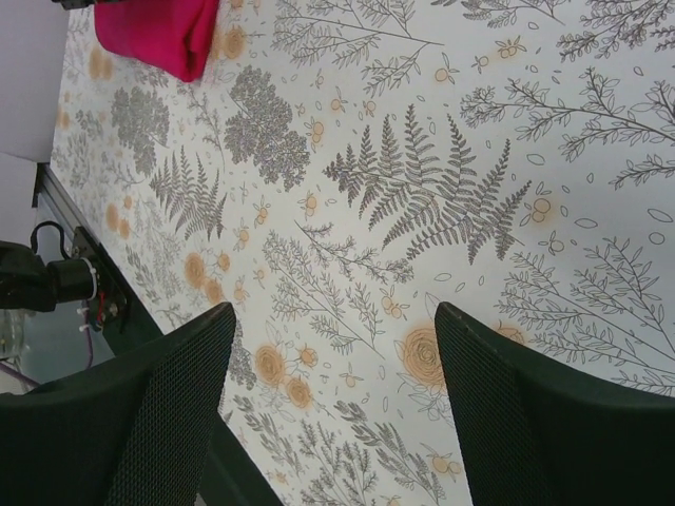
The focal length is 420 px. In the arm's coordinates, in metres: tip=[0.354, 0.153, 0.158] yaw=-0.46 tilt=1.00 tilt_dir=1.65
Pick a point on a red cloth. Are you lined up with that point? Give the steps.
Red cloth: at (167, 34)
Spot straight below the gripper: (479, 276)
Gap right in the image ≈ -0.315 m
Gap up in the image ≈ 0.229 m
Image right, in the arm's axes = (cos(yaw), sin(yaw)) = (cos(-0.46), sin(-0.46)) = (0.896, -0.444)
Image up, in the arm's axes = (-sin(yaw), cos(yaw)) = (0.444, 0.896)
Move = gap right * image right + gap up * image up = -0.315 * (0.896, -0.444) + 0.229 * (0.444, 0.896) = (-0.181, 0.345) m
Goal = tip + move = (0.354, 0.153) + (-0.181, 0.345) = (0.173, 0.498) m
Length of the move = sqrt((-0.181)^2 + 0.345^2) = 0.390 m
Lined up (within 0.02 m)? 0.390 >= 0.02, so no
